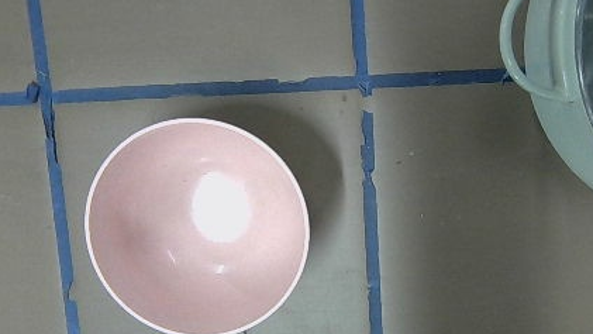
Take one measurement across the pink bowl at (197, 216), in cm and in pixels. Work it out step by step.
Actual size ≈ 14.8 cm
Opposite edges: (85, 228), (307, 228)
Apparent size = 307 − 85 = 222 px
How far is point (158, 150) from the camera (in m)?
0.458
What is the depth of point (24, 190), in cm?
50.4
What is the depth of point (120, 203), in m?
0.460
